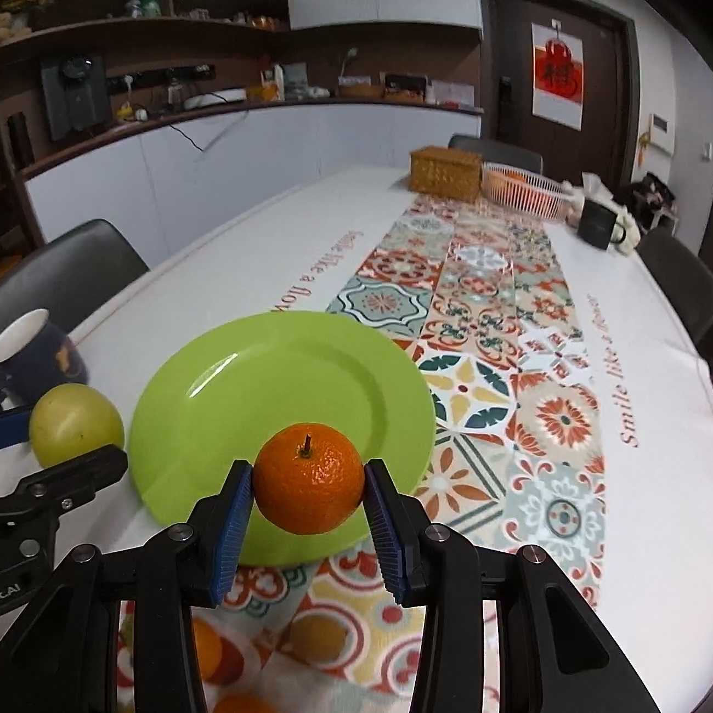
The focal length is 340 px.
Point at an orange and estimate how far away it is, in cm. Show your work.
Pixel: (307, 469)
Opposite edges: (253, 479), (363, 479)
Apparent size = 363 - 253 = 110 px
Actual size ≈ 3.7 cm
Depth = focal length * actual size / apparent size = 340 * 3.7 / 110 = 11.4 cm
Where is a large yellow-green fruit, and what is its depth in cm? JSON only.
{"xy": [72, 422], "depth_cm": 13.4}
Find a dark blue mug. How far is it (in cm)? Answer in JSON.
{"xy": [33, 355], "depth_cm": 21.8}
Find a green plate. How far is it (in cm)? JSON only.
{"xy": [267, 372], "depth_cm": 27.9}
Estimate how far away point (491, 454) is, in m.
0.214
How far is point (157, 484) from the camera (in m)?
0.198
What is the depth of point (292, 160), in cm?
142.9
